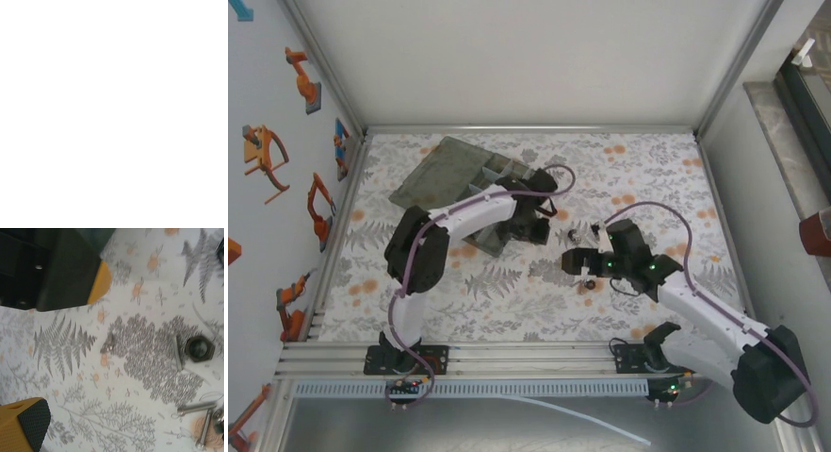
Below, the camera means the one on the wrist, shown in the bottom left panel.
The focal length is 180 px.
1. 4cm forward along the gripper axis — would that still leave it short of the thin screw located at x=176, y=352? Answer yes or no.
Yes
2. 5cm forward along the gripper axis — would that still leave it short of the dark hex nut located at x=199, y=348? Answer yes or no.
Yes
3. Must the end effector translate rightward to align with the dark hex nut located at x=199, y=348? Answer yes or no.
Yes
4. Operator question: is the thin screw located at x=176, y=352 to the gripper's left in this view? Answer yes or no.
No
